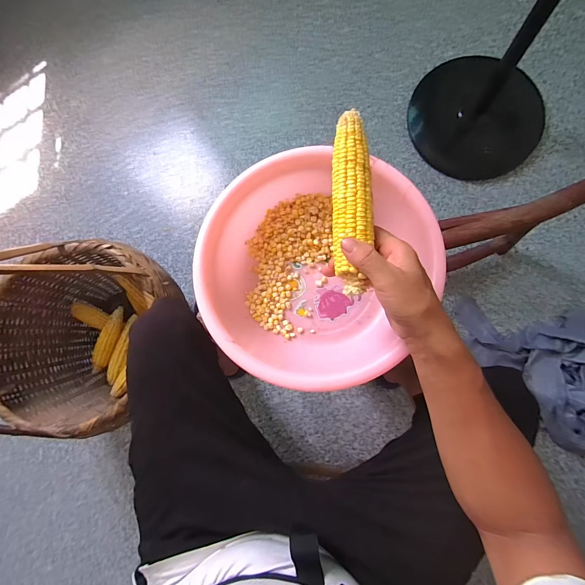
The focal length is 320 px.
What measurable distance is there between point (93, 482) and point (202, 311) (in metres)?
0.758

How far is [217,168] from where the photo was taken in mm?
947

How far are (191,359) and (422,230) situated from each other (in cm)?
33.9

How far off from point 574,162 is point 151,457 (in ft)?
3.891

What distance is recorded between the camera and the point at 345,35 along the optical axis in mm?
949

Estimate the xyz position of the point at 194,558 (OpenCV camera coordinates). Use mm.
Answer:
(-124, 337, 403)

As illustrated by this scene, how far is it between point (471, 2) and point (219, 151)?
2.766 feet

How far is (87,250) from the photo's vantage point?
2.057 feet

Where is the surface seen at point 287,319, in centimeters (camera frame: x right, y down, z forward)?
(-0.8, 4.3, 50.4)

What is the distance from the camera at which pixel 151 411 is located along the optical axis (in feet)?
1.331

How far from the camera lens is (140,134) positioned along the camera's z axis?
985 millimetres

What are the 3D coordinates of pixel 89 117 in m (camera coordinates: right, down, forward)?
(-0.644, -0.556, 1.010)

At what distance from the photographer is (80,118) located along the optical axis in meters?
1.014

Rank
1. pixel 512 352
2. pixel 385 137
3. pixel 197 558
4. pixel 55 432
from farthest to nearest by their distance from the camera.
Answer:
pixel 385 137, pixel 512 352, pixel 55 432, pixel 197 558

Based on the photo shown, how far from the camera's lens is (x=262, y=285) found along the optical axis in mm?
516

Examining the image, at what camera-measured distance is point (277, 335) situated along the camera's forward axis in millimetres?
501

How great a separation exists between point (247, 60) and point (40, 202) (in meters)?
0.777

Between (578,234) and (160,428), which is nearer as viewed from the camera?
(160,428)

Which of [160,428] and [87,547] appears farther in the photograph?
[87,547]

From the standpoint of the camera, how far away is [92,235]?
96.5 cm

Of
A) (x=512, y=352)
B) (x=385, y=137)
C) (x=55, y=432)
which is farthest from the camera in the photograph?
(x=385, y=137)

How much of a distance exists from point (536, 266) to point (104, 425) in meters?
1.073

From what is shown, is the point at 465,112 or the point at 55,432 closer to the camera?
the point at 55,432
